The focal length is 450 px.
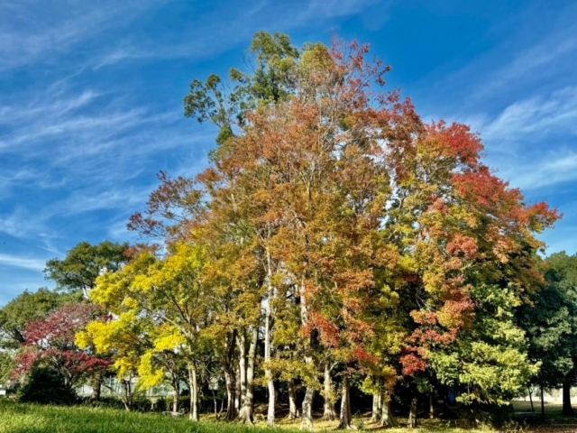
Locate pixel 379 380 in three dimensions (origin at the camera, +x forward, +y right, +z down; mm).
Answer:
(18312, 3716, 6710)

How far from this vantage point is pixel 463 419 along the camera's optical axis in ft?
76.0

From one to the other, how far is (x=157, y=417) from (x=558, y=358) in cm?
2301

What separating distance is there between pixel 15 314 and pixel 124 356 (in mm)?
17530

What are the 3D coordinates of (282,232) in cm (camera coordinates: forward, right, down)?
(1695, -22, 60)

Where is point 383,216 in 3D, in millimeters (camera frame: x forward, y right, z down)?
(19312, 4113, -19)

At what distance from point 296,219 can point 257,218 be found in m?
2.52

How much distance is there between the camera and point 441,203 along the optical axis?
1806cm

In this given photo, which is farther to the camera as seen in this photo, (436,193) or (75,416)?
(436,193)

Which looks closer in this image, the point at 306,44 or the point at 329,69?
the point at 329,69

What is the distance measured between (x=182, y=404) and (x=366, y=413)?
564 inches

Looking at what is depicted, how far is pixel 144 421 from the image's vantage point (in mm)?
7609

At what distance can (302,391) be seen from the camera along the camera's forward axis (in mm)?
30828

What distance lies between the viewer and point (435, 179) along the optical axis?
65.1 feet

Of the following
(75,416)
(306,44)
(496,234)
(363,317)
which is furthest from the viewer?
(306,44)

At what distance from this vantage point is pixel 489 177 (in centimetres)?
1964

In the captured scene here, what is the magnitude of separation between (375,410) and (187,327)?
10594 mm

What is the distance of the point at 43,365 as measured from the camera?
25500 millimetres

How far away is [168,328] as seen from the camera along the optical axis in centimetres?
1953

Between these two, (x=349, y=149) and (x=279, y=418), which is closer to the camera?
(x=349, y=149)

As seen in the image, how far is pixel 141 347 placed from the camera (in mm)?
20469

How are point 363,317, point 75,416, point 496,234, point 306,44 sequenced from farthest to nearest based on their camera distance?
point 306,44, point 496,234, point 363,317, point 75,416

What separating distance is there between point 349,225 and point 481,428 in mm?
12167
